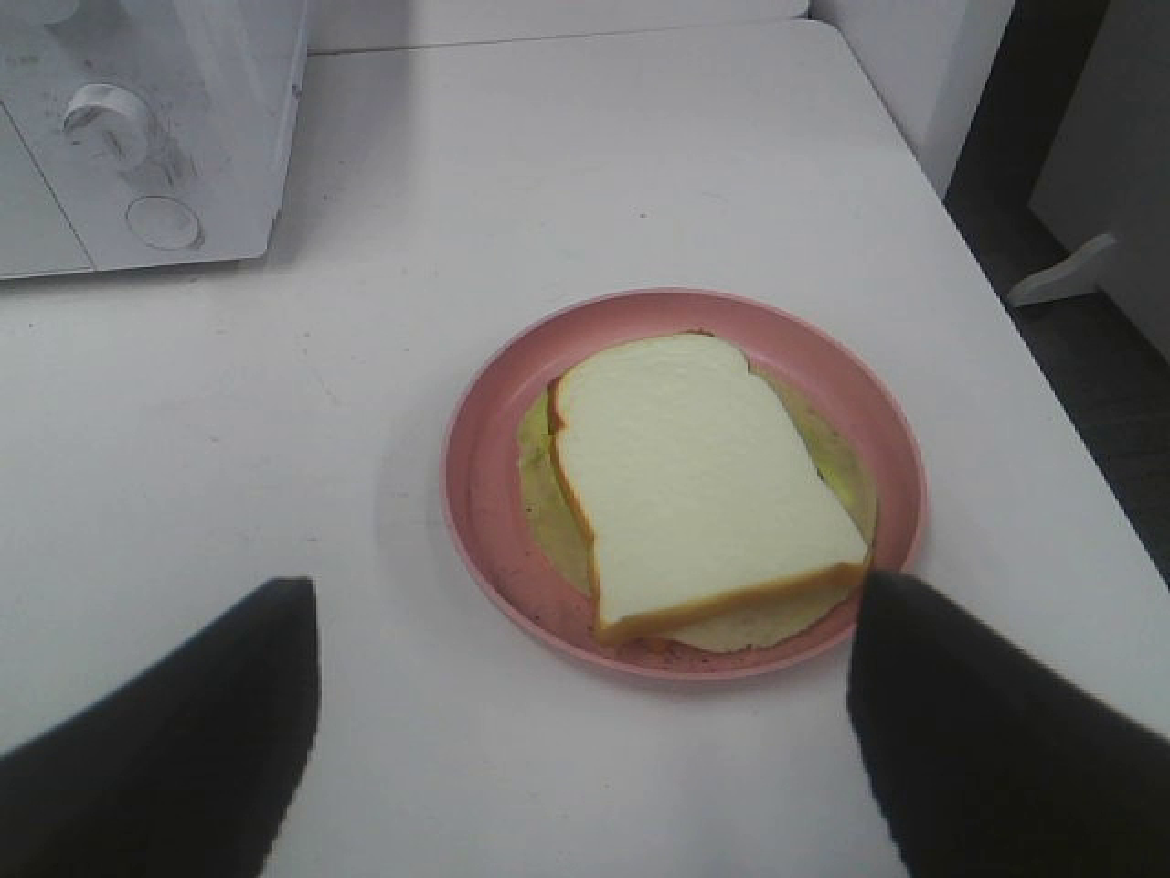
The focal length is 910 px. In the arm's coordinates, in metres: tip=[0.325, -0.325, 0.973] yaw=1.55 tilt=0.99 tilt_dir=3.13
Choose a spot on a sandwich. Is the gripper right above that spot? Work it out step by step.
Sandwich: at (704, 487)
Where the gripper would land: below the picture
Gap right in the picture ≈ 0.052 m
Gap up in the picture ≈ 0.143 m
Picture right, in the arm's axes = (cos(yaw), sin(yaw)) = (cos(1.55), sin(1.55)) = (0.021, 1.000)
Picture up, in the arm's axes = (-sin(yaw), cos(yaw)) = (-1.000, 0.021)
Move = gap right · picture right + gap up · picture up = 0.052 · (0.021, 1.000) + 0.143 · (-1.000, 0.021) = (-0.142, 0.055) m
New position = tip + move = (0.325, -0.325) + (-0.142, 0.055) = (0.183, -0.270) m
Length of the move = √((-0.142)² + 0.055²) = 0.152 m
Lined up (within 0.02 m)? 0.152 ≥ 0.02, so no
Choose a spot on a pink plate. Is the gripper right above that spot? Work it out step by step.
Pink plate: at (490, 520)
Where the gripper would land: below the picture
Gap right in the picture ≈ -0.038 m
Gap up in the picture ≈ 0.150 m
Picture right, in the arm's axes = (cos(yaw), sin(yaw)) = (cos(1.55), sin(1.55)) = (0.021, 1.000)
Picture up, in the arm's axes = (-sin(yaw), cos(yaw)) = (-1.000, 0.021)
Move = gap right · picture right + gap up · picture up = -0.038 · (0.021, 1.000) + 0.150 · (-1.000, 0.021) = (-0.151, -0.035) m
New position = tip + move = (0.325, -0.325) + (-0.151, -0.035) = (0.174, -0.360) m
Length of the move = √((-0.151)² + (-0.035)²) = 0.155 m
Lined up (within 0.02 m)? 0.155 ≥ 0.02, so no
